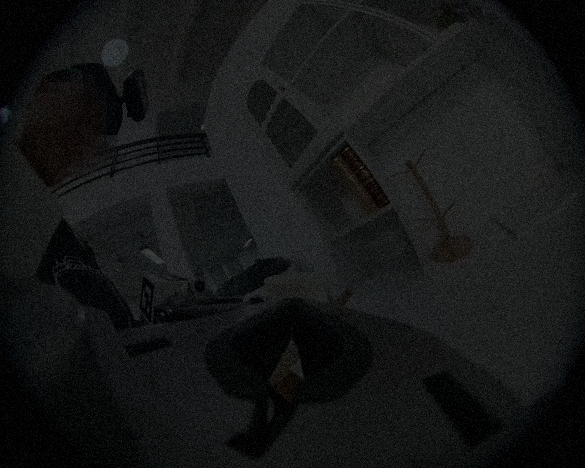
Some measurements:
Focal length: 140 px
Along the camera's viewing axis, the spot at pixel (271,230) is 1.2 m out.
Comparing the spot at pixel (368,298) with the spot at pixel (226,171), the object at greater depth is the spot at pixel (226,171).
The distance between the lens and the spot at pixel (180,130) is 2.5 m.
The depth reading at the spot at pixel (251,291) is 0.7 m.
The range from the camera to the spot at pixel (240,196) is 1.4 m.
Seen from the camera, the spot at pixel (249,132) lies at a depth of 1.0 m.
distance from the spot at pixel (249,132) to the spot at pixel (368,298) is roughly 1.3 m
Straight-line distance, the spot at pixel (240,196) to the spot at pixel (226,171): 0.5 m.
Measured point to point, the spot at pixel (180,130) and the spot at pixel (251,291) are 4.4 m apart.
